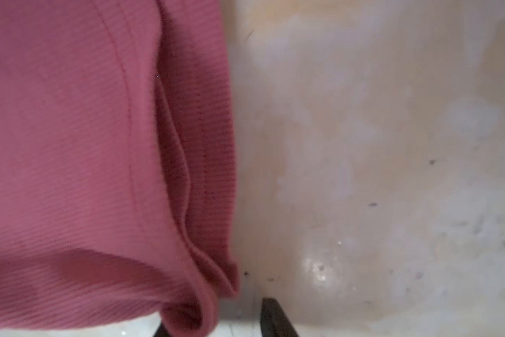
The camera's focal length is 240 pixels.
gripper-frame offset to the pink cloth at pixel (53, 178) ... Left by 5.6 centimetres; up by 5.1 centimetres; forward by 1.3 centimetres.
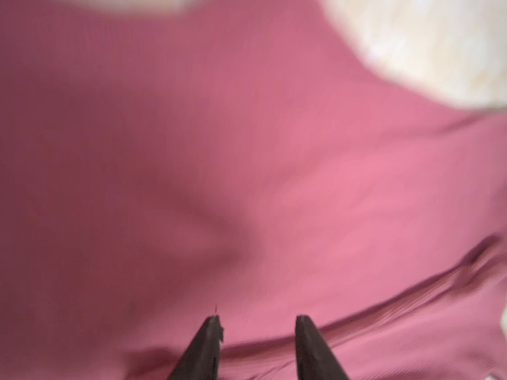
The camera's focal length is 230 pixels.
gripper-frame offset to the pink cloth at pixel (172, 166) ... Left by 3.8 centimetres; up by 5.3 centimetres; forward by 4.1 centimetres.
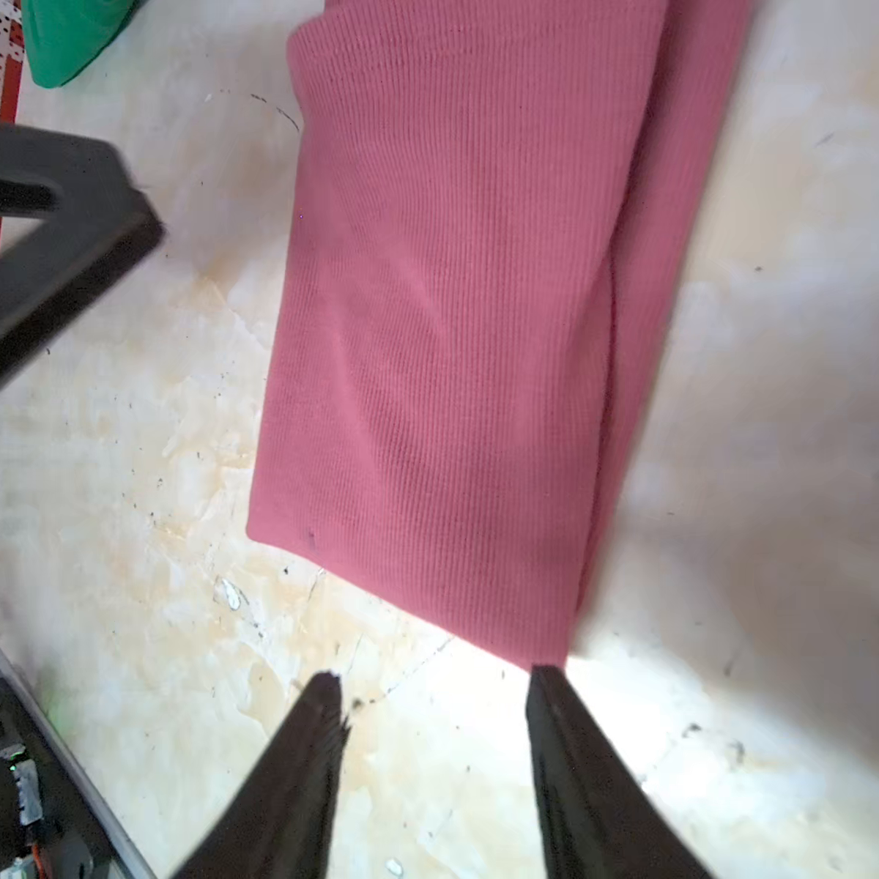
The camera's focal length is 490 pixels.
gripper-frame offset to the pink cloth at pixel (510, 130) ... Right by 2.2 centimetres; up by 9.5 centimetres; forward by 8.8 centimetres.
